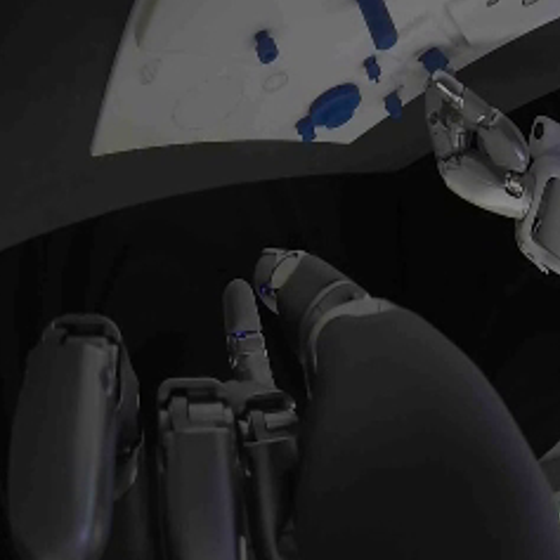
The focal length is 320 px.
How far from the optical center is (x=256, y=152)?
1.328 feet

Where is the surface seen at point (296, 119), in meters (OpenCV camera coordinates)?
(0.016, -0.150, 0.357)

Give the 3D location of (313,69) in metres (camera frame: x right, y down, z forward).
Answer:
(0.026, -0.157, 0.275)

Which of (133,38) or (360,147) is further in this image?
(360,147)

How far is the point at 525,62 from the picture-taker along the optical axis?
1.213 ft

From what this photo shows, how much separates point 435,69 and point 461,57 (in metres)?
0.072

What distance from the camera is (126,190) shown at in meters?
0.328

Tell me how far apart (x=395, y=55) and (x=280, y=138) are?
6.20 inches

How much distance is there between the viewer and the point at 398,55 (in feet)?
0.923

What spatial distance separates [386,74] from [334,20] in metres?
0.151

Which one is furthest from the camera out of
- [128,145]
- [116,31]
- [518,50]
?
[518,50]

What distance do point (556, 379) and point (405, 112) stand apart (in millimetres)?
949

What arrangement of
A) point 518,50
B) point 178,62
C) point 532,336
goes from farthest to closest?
1. point 532,336
2. point 518,50
3. point 178,62

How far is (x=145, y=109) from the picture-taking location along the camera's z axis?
227 mm

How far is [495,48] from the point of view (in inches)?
12.16

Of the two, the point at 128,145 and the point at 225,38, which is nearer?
the point at 225,38

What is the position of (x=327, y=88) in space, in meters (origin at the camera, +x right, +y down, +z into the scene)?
(0.046, -0.165, 0.319)

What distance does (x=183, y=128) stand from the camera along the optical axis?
0.277 metres

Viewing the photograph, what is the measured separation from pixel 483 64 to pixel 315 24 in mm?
322

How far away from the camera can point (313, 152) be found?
19.18 inches

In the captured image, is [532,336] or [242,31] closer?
[242,31]

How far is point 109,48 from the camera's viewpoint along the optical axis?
0.551 ft

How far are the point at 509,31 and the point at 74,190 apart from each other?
47.8 centimetres
